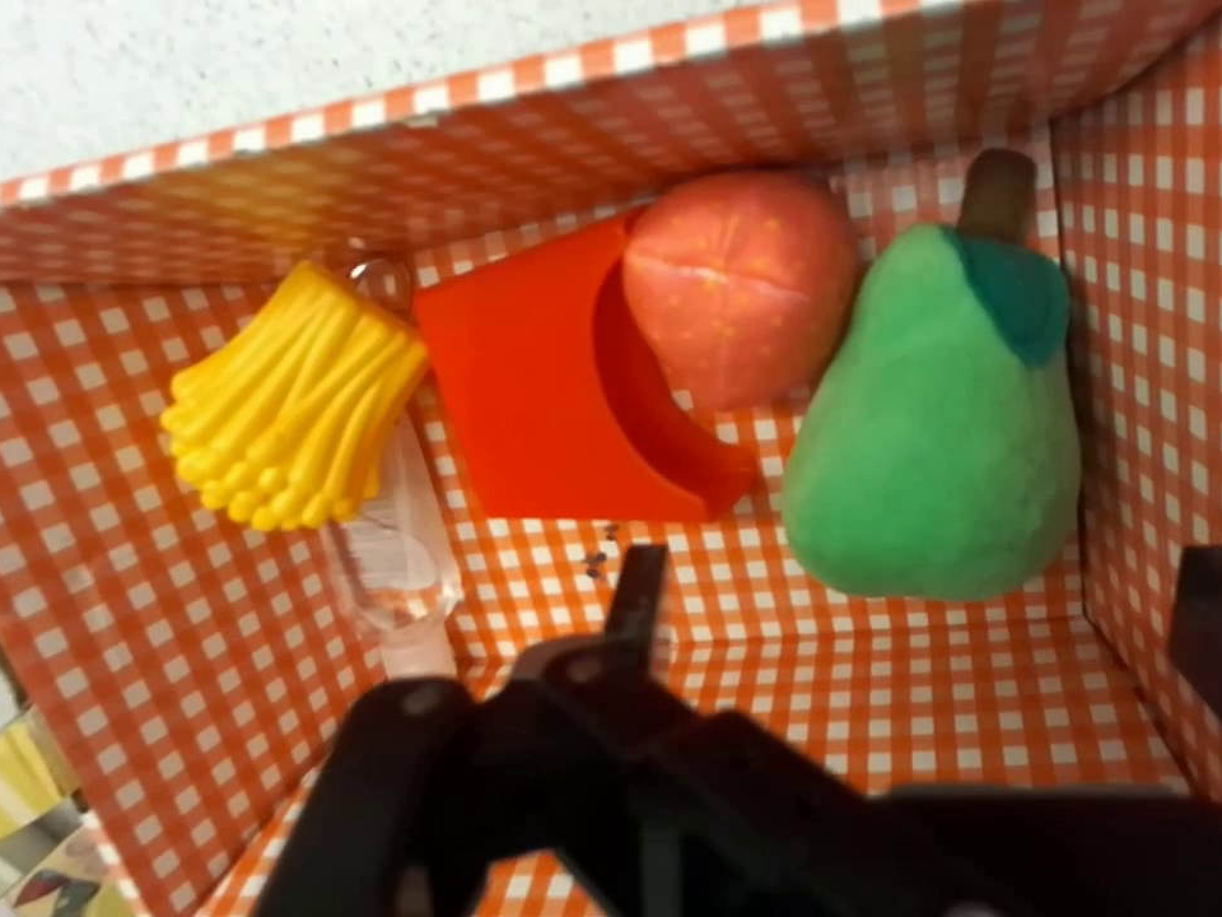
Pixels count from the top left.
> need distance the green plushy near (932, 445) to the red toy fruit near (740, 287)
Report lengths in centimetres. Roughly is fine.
5 cm
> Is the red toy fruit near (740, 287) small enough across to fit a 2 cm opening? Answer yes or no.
no
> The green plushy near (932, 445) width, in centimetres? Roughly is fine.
5 cm
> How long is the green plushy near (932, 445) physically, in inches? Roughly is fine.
3 in
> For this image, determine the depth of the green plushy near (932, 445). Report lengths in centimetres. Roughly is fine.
18 cm
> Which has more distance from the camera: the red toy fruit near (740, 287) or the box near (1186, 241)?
the red toy fruit
